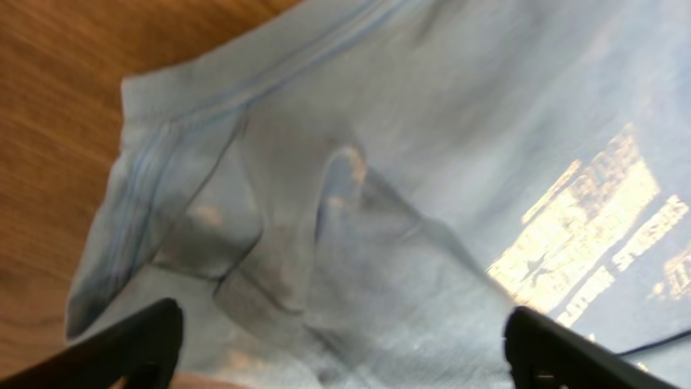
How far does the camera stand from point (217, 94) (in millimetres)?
140

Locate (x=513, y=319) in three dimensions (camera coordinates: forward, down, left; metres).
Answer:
(0.093, 0.033, -0.044)

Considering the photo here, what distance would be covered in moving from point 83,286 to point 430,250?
15.7 cm

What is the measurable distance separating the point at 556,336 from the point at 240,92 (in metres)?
0.13

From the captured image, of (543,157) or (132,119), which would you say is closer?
(132,119)

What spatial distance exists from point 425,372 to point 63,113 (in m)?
0.20

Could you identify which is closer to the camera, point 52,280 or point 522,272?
point 52,280

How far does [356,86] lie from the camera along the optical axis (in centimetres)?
14.6

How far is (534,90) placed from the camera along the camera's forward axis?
0.15 meters

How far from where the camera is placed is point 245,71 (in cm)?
13.9

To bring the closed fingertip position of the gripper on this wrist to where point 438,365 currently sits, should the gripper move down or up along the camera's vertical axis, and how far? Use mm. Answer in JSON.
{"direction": "down", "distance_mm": 56}

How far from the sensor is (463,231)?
168 millimetres

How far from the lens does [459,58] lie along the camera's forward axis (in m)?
0.15

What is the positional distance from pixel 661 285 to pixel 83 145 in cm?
29.2

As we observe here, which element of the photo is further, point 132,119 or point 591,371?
point 132,119

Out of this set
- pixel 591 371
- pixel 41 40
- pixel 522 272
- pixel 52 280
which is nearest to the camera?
pixel 591 371

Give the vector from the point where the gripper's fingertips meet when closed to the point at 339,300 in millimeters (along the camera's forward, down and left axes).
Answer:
(73, 17, 2)

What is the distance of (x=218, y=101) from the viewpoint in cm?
14.1

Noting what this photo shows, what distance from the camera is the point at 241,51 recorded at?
0.14 m

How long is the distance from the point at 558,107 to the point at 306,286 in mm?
142

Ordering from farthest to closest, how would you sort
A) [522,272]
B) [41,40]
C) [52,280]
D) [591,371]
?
1. [522,272]
2. [52,280]
3. [41,40]
4. [591,371]

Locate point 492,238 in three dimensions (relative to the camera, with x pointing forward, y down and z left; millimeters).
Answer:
(171, 21, -71)

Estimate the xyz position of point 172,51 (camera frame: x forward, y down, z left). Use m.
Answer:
(0.134, -0.056, 0.067)

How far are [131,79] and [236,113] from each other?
0.04 meters

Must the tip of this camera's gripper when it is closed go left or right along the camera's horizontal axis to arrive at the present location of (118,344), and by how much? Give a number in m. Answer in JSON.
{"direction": "left", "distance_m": 0.044}

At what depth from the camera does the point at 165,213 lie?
0.15m

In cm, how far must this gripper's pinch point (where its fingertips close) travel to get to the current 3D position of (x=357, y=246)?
6.9
